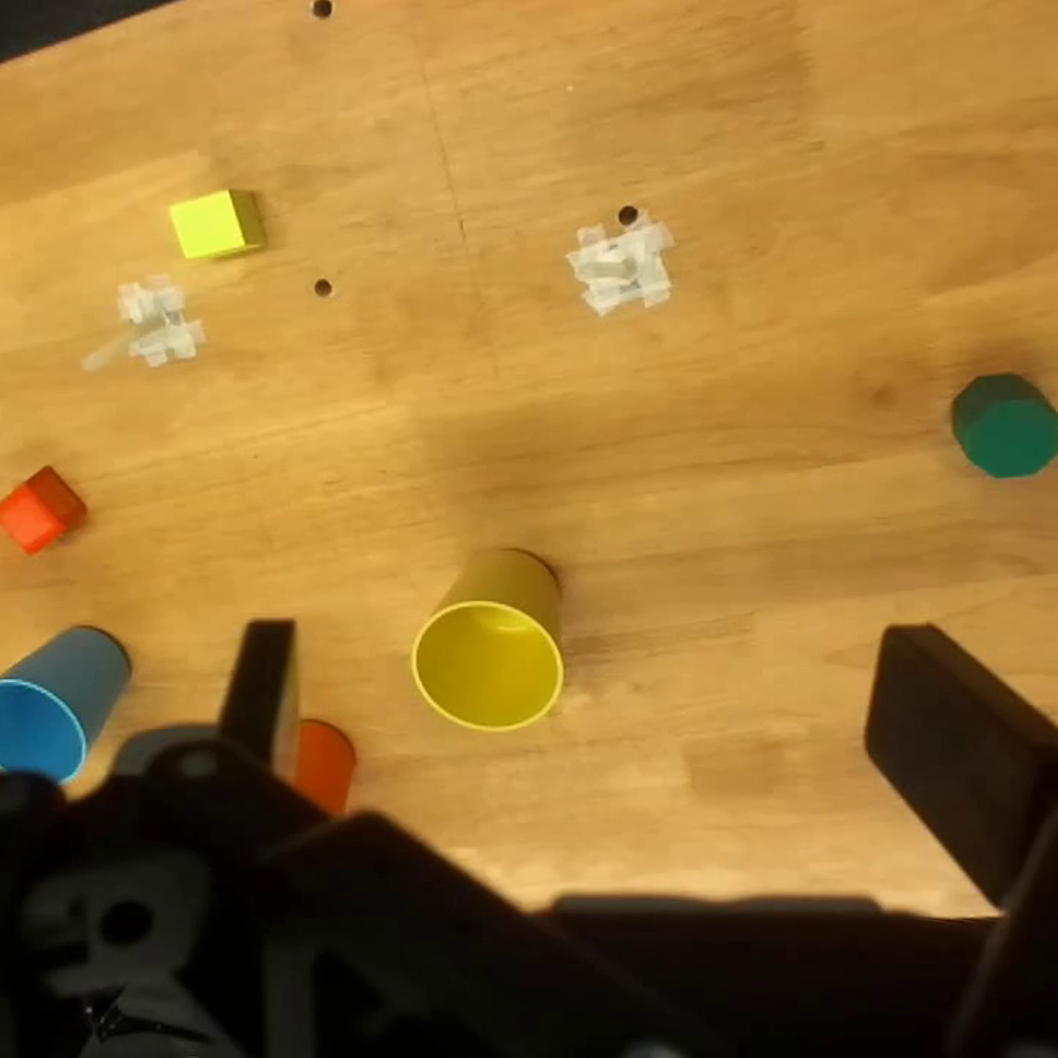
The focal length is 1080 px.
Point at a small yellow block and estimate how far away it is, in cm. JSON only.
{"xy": [216, 224], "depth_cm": 53.5}
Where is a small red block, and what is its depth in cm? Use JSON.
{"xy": [37, 509], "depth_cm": 64.1}
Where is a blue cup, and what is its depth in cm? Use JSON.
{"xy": [50, 706], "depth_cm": 69.6}
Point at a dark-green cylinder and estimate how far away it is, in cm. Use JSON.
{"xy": [1005, 428], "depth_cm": 47.5}
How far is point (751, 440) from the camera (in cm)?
54.7
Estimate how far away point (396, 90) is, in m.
0.517
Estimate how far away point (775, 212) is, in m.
0.499
